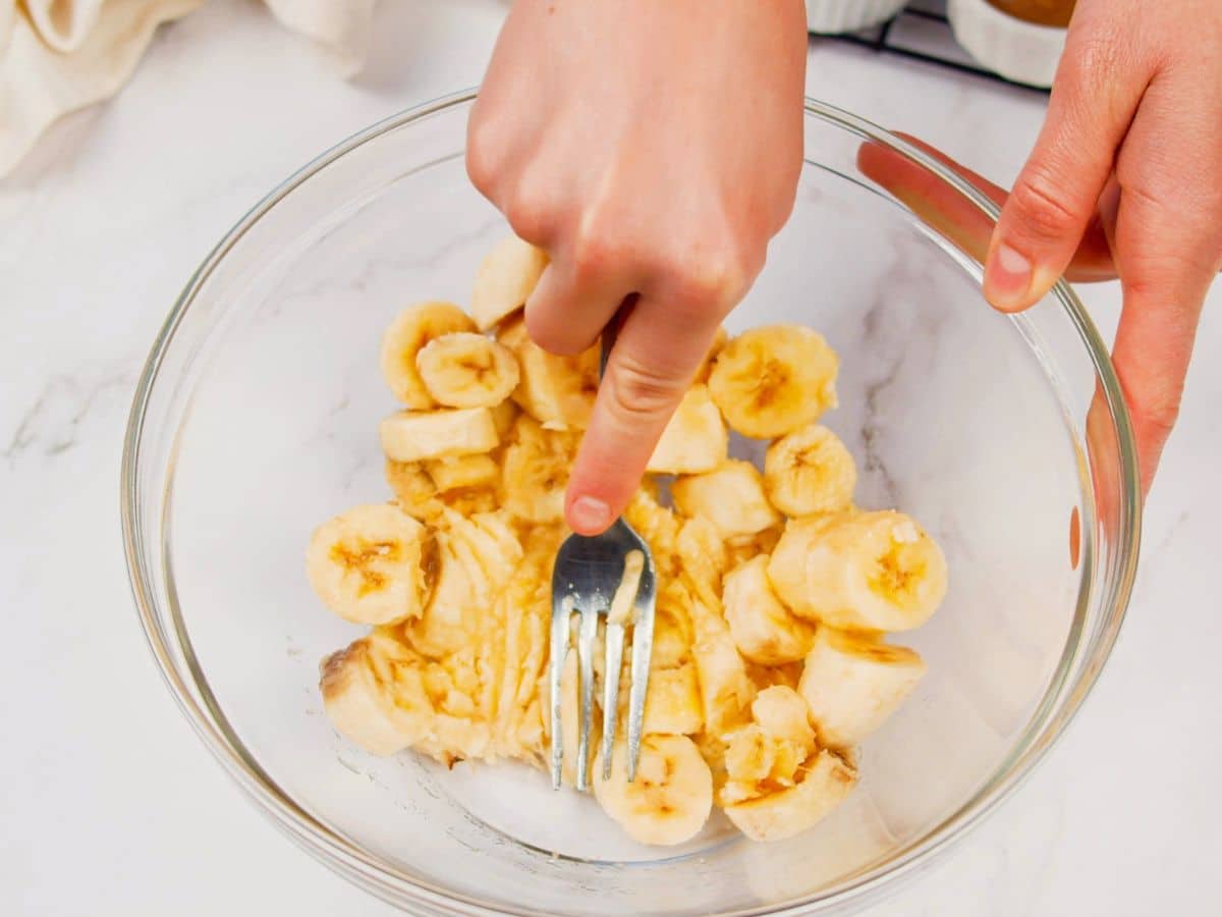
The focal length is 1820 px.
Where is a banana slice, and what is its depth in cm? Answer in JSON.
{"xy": [859, 571], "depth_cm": 41.5}
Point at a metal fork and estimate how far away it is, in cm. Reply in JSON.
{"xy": [595, 599], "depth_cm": 44.6}
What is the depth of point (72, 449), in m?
0.498
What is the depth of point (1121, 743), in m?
0.467
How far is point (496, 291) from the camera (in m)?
0.459
